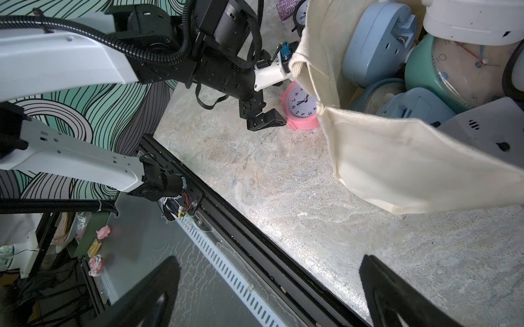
- Give the straight-line distance between the bag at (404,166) and the tool tip. (Unit: mm) No need to be exact. Just the number.
= 129
